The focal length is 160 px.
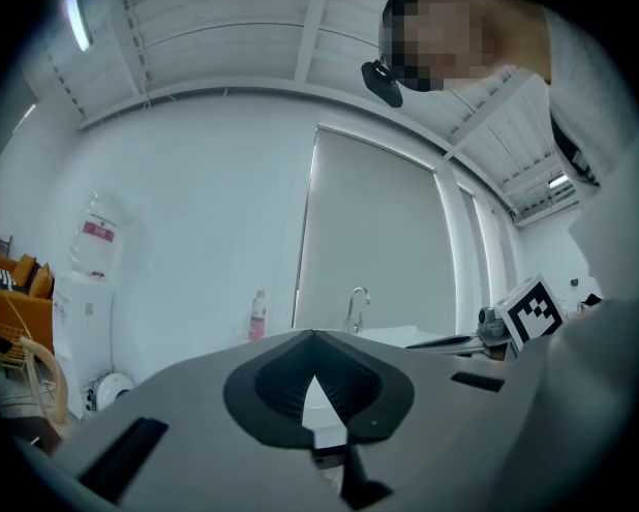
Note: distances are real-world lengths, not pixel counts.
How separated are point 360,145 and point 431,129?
97.3 cm

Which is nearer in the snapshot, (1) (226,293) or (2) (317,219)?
(1) (226,293)

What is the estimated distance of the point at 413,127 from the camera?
125.4cm

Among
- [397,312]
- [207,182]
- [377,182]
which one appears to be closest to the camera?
[207,182]

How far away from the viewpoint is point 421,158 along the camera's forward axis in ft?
4.94

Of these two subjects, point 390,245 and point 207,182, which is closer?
point 207,182

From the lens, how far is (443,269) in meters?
1.25

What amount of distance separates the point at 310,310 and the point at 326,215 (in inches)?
25.28

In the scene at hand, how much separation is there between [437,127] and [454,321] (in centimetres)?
218.7

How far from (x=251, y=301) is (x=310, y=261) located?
0.43 meters

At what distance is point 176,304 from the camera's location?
0.58 meters

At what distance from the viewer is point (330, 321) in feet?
2.97

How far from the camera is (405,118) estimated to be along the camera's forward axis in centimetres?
117.5

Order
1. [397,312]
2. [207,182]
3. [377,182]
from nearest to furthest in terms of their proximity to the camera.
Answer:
1. [207,182]
2. [397,312]
3. [377,182]

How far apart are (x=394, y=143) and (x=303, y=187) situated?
4.394 ft

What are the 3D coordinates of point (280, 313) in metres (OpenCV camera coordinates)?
(-0.181, 0.272, 0.693)

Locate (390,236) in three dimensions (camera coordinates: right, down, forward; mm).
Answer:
(561, -155, 1163)

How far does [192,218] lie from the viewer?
2.271 feet

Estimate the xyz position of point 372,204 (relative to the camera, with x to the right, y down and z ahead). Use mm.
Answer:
(436, -423, 1197)

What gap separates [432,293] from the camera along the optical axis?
3.779ft

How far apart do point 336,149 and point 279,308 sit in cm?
140.5

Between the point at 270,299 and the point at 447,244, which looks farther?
the point at 447,244

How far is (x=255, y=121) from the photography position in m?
0.96
